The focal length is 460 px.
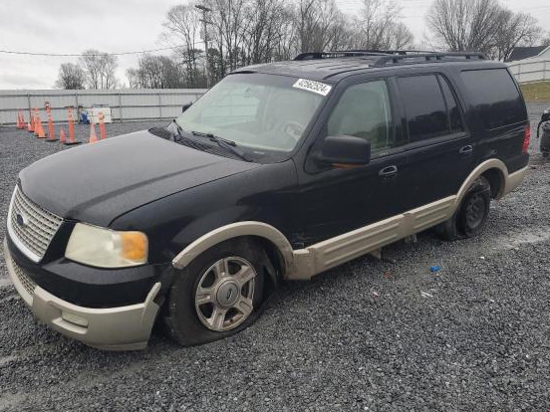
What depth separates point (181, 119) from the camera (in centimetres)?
417

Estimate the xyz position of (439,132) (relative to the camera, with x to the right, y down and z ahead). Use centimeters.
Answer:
(150, -66, 423)

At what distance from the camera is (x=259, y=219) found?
304 centimetres

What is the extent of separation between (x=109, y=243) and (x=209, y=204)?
2.02 ft

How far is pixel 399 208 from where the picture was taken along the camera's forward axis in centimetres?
398

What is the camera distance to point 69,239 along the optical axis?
8.56 feet

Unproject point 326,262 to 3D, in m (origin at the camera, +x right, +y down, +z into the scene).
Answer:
(0.39, 0.42, 3.50)

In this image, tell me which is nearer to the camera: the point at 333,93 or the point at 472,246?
the point at 333,93

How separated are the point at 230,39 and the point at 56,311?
6097 centimetres

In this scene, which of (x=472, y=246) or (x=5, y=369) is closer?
(x=5, y=369)

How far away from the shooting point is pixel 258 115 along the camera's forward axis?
3707 millimetres

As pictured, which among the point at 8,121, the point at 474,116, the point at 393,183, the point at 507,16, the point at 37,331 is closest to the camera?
the point at 37,331

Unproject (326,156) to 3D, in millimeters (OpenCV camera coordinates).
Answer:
(354, -341, 3212)

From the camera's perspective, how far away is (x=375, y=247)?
389cm

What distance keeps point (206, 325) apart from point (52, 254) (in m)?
1.04

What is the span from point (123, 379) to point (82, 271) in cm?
69

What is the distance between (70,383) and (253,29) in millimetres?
61156

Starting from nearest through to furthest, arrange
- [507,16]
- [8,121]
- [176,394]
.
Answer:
[176,394] → [8,121] → [507,16]

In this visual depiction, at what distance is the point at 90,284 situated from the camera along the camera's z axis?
250cm

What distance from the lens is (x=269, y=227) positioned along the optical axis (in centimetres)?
309

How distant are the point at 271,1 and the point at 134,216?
2509 inches

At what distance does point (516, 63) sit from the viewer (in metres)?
41.8

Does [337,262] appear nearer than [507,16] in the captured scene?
Yes
